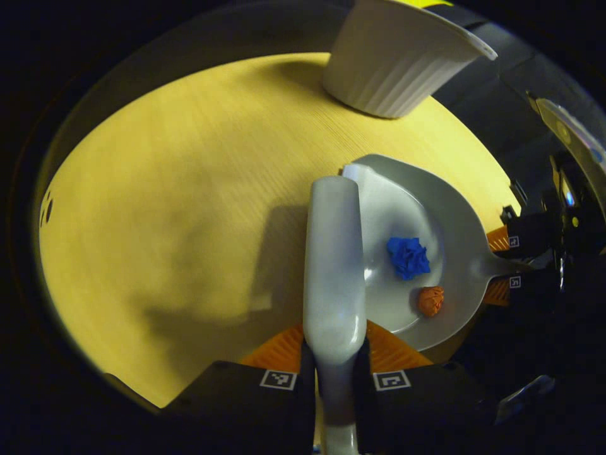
Give me the direct distance from the grey dustpan seen at (466,240) to the grey broom seen at (333,259).
A: 28 cm B: 9 cm C: 49 cm D: 16 cm

D

How far away does the table seen at (169,208) sit from the point where this was shot?
A: 12 cm B: 18 cm C: 27 cm D: 8 cm

B

quick q: the grey dustpan seen at (466,240) farther from cam than the grey broom seen at (333,259)?
A: No B: Yes

B

depth check: the spot at (333,186) beyond the spot at (295,374)?
A: No B: Yes

B

Depth of the spot at (188,233) from the viewer?
A: 30 cm B: 18 cm

B

